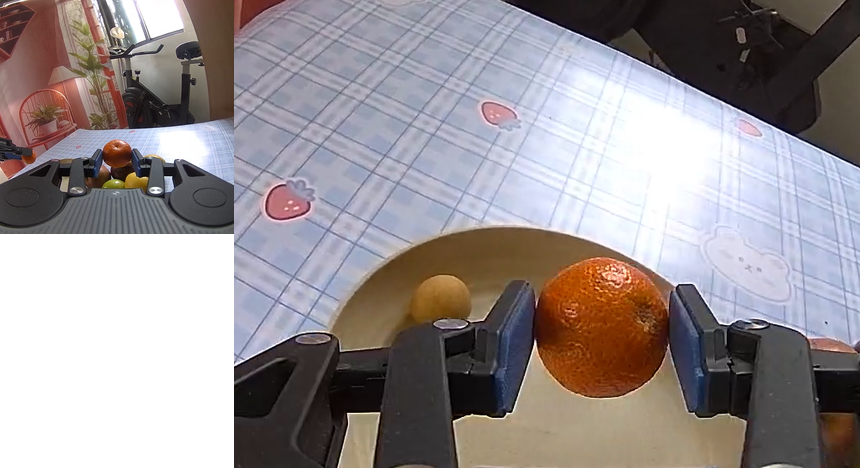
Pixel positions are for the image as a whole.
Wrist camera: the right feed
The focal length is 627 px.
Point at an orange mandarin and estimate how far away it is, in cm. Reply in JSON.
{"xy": [603, 326], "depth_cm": 13.6}
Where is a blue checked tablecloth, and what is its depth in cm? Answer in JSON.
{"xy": [360, 125], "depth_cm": 35.6}
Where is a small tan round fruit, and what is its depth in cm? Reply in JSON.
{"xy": [440, 297], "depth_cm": 25.6}
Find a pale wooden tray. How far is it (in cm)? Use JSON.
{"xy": [478, 250], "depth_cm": 29.0}
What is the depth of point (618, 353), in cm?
13.5
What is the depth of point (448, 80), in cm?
42.3
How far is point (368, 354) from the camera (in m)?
0.096
